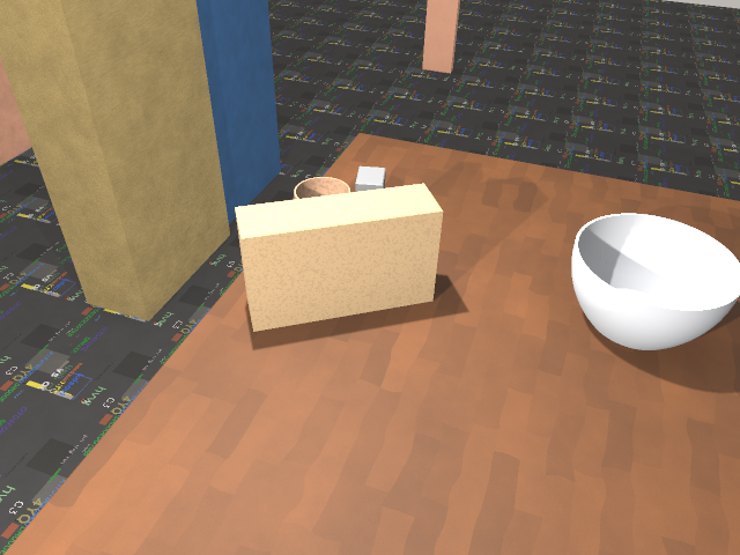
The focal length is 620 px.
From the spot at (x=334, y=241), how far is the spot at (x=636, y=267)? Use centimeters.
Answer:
24.9 cm
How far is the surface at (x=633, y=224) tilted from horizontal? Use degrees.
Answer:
86 deg
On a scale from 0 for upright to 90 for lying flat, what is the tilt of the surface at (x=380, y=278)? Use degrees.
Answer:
0 deg
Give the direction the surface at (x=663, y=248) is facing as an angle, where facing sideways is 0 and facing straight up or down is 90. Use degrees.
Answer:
15 deg
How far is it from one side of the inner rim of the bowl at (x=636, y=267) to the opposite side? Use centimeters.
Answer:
10.8 cm
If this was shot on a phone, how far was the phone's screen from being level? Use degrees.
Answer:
51 deg
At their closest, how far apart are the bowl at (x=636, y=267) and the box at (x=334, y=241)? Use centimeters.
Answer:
9.6 cm
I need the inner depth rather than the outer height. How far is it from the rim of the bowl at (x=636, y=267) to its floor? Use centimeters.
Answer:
5.6 cm
